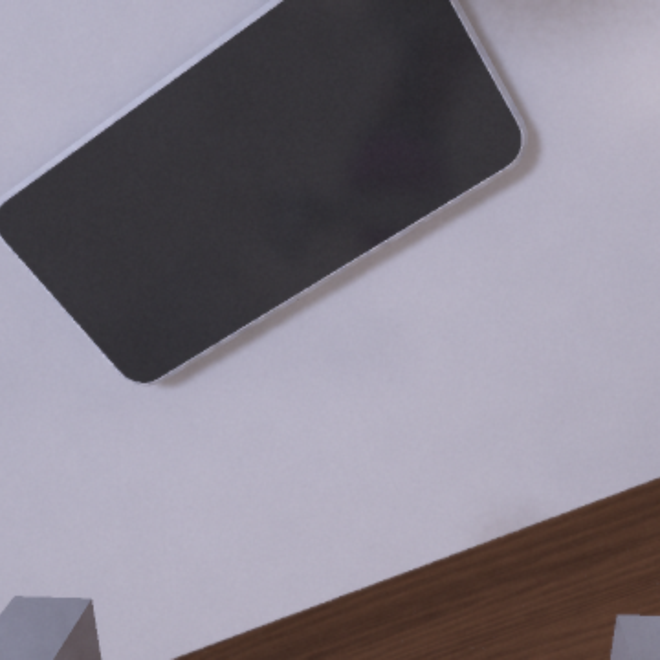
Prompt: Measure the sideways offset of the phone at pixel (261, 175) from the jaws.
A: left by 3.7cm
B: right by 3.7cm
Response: A: left by 3.7cm

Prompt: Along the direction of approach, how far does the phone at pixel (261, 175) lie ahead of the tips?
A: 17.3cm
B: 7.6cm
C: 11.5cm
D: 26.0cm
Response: C: 11.5cm

